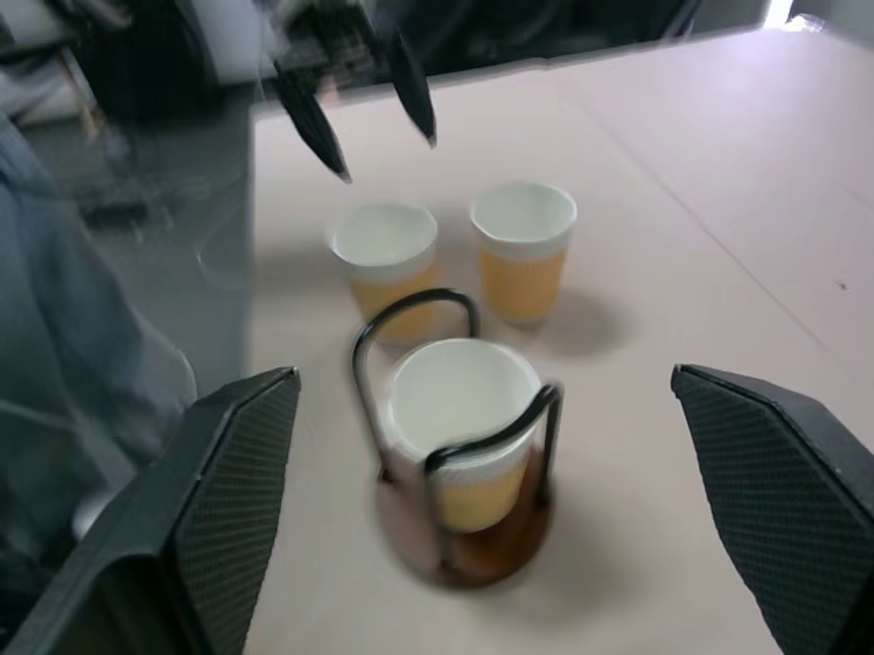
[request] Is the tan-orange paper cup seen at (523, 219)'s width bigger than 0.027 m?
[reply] yes
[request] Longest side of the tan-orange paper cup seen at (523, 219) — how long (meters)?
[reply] 0.100 m
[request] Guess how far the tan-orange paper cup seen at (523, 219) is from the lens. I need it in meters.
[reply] 0.370 m
